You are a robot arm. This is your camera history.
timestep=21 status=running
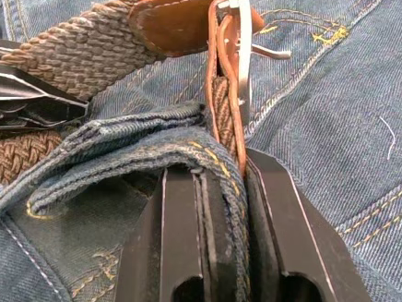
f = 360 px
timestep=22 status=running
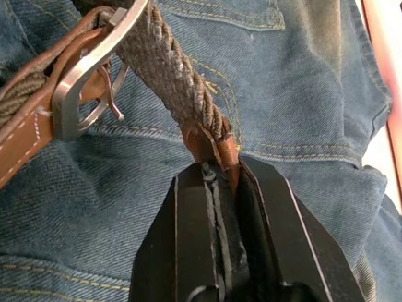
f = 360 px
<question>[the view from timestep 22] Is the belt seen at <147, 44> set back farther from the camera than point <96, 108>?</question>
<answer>No</answer>
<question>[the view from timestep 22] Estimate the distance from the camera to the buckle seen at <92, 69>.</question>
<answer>Measured from the camera, the buckle seen at <92, 69> is 8.0cm away.</answer>
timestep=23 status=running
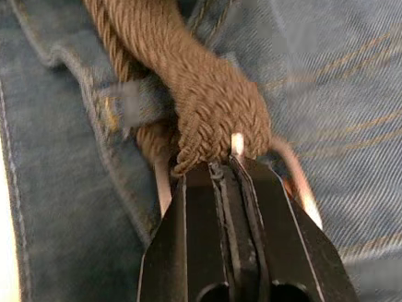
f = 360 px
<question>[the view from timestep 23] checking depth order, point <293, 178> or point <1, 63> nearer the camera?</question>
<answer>Of the two, point <293, 178> and point <1, 63>, the one nearest the camera is point <293, 178>.</answer>
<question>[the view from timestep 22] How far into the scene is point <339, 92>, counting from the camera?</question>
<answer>In camera coordinates, point <339, 92> has a depth of 26.5cm.</answer>
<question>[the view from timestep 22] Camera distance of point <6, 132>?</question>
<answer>The range from the camera to point <6, 132> is 6.9cm.</answer>
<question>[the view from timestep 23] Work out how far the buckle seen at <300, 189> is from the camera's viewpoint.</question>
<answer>The camera sees the buckle seen at <300, 189> at a depth of 10.5cm.</answer>
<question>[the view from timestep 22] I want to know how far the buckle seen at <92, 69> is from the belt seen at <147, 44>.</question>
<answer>A straight line from the buckle seen at <92, 69> to the belt seen at <147, 44> would be 1.7cm long.</answer>
